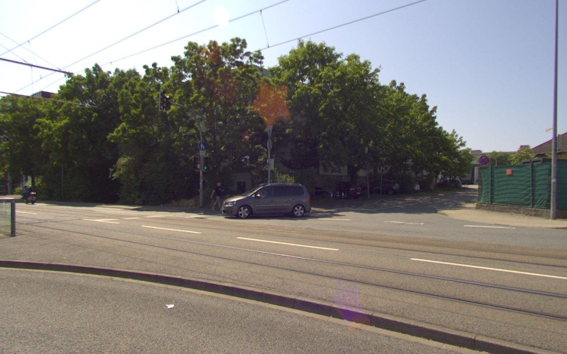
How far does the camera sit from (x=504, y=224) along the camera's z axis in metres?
14.7

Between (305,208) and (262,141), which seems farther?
(262,141)

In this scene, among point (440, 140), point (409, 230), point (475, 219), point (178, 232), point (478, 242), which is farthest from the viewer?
point (440, 140)

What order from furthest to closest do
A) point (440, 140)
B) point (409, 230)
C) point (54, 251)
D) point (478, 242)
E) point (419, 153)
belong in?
1. point (440, 140)
2. point (419, 153)
3. point (409, 230)
4. point (478, 242)
5. point (54, 251)

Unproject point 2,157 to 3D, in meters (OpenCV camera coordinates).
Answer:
(-33.08, -2.21, 42.76)

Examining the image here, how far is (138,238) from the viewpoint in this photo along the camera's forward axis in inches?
386

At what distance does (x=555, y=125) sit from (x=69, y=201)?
124ft

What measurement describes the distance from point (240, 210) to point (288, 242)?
8145 millimetres

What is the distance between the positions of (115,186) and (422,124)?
1152 inches

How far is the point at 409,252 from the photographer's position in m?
7.99

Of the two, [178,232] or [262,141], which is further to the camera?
[262,141]

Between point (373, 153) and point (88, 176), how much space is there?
1044 inches

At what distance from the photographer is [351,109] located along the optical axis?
27231mm

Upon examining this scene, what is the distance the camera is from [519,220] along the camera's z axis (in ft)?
51.2

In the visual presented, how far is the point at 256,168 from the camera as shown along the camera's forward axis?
25.9 meters

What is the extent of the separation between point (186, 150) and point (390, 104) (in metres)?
15.5

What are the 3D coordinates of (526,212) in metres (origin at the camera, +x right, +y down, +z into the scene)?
(10.47, 1.49, 16.80)

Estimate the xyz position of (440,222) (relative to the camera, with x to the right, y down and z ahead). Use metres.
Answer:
(6.28, 1.80, 15.43)

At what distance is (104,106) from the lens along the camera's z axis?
34794 mm

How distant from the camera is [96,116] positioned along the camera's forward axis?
33.7 meters

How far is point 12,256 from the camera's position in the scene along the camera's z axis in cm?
749

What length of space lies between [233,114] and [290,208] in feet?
38.2

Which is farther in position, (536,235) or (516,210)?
(516,210)
